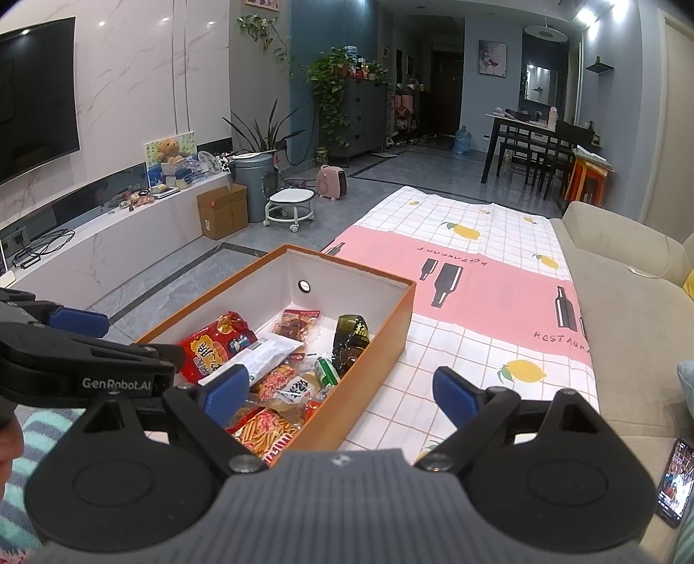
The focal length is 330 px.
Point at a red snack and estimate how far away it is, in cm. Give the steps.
Pixel: (227, 336)
Endpoints: (201, 329), (224, 363)
Apparent span = sqrt((224 - 201)^2 + (363 - 329)^2) = 41 px
Physical span ≈ 5.1 cm
Depth = focal length * physical span / apparent span = 330 * 5.1 / 41 = 41.0 cm
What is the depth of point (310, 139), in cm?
294.1
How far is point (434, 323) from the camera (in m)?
0.523
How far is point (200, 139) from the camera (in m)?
1.789
